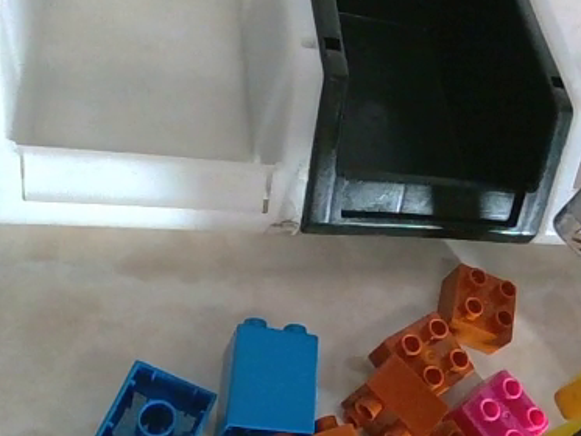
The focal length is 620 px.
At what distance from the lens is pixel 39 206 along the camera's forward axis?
23.3 centimetres

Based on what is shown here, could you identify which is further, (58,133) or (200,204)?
(58,133)

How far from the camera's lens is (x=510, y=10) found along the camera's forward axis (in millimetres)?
309

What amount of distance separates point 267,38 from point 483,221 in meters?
0.13

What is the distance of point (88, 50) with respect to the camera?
12.49 inches

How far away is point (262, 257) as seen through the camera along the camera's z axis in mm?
283

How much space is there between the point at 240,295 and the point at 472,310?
0.11 metres

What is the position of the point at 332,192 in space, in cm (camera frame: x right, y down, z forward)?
(1.8, -1.0, 25.8)

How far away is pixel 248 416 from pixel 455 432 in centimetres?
8.6

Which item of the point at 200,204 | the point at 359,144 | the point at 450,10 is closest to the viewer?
the point at 200,204

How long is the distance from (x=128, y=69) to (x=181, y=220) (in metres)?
0.11

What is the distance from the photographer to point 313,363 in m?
0.23

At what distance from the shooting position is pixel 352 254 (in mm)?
297

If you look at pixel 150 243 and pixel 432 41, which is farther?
pixel 432 41

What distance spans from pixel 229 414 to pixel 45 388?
72mm

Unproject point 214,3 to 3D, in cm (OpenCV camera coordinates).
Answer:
(-4.2, -11.9, 35.7)

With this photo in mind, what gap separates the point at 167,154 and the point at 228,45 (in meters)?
0.08

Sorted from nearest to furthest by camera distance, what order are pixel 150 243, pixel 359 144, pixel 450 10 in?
pixel 150 243
pixel 359 144
pixel 450 10

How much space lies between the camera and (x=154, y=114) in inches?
12.10

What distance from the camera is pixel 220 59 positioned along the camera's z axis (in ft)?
1.10

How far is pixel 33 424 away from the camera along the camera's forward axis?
0.22 m

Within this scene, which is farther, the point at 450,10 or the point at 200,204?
the point at 450,10

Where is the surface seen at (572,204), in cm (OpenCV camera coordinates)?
(8.5, -0.4, 17.7)
